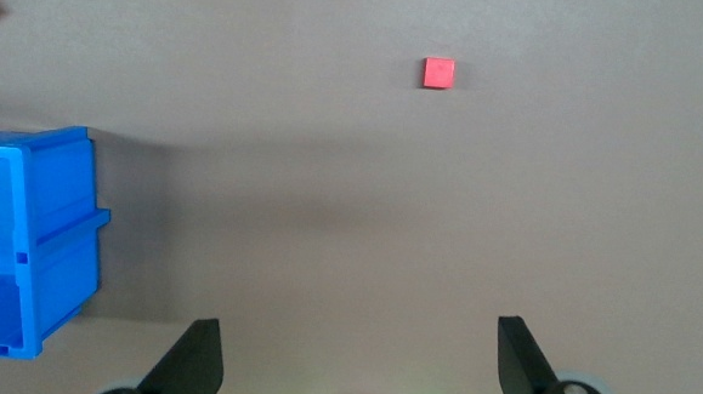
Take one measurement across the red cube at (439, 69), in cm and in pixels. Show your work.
Real span ≈ 3.6 cm
Edges: (438, 87), (440, 58)
Span in pixels = √((440 − 438)² + (87 − 58)²) = 29 px
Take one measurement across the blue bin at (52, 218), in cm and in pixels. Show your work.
Real span ≈ 24.6 cm
Edges: (54, 131), (54, 331)
Span in pixels = 331 − 131 = 200 px
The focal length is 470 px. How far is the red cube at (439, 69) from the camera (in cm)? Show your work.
Depth = focal length × real span / span in pixels = 470 × 3.6 / 29 = 58.3 cm
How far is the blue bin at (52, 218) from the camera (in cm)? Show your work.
Depth = focal length × real span / span in pixels = 470 × 24.6 / 200 = 57.8 cm
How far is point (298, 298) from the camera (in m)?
0.677
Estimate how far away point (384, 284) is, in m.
0.671
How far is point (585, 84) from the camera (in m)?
0.614
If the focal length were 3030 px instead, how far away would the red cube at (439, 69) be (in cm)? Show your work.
Depth = focal length × real span / span in pixels = 3030 × 3.6 / 29 = 376.1 cm
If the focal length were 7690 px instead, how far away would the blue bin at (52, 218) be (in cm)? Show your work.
Depth = focal length × real span / span in pixels = 7690 × 24.6 / 200 = 945.9 cm
